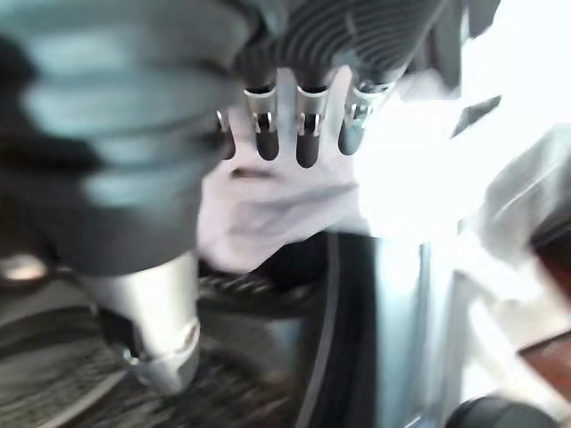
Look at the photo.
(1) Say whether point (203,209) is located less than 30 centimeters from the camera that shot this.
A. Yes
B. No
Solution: A
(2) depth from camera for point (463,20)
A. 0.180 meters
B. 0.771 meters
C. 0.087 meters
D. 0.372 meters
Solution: A
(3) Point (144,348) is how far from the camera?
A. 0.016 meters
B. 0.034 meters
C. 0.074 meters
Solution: C
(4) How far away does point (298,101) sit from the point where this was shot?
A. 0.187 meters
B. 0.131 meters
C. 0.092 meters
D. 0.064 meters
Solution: B
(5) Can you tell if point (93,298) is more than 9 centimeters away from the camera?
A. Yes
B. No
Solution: B
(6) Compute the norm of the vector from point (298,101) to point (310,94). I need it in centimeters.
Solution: 1.0 centimeters
